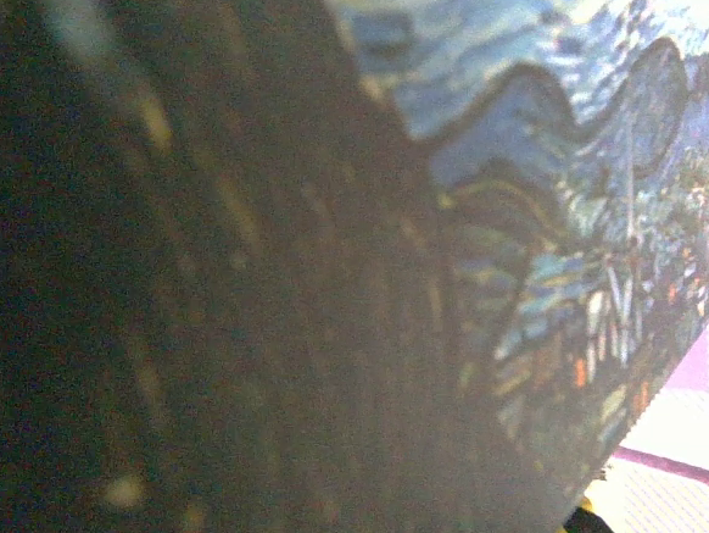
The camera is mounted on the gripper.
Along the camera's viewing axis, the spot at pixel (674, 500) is 50.6 cm out.
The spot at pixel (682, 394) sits 52.4 cm from the camera.
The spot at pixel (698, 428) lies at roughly 51.3 cm from the camera.
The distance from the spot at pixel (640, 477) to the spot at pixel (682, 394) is 10.2 cm.
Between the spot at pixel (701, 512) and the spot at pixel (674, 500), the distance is 2.5 cm.
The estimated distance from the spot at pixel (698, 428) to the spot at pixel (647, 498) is 9.3 cm.
